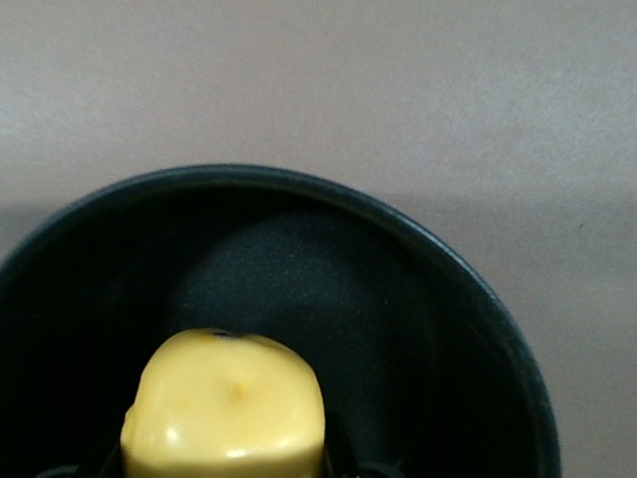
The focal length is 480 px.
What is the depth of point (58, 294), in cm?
17.0
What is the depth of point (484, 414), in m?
0.162
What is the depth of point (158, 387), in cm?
14.1
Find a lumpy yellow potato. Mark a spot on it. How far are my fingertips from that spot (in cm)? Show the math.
Where the fingertips would meet: pixel (226, 435), depth ≈ 16.4 cm
Lumpy yellow potato: pixel (222, 438), depth ≈ 13.2 cm
Ahead = object depth - fingertip depth = 13.2 - 16.4 = -3.2 cm
Right of the fingertips ≈ 0.1 cm
Down from the fingertips ≈ -1.0 cm
Total distance = √(ahead² + right² + down²) = √((-3.2)² + 0.1² + (-1.0)²) = 3.4 cm
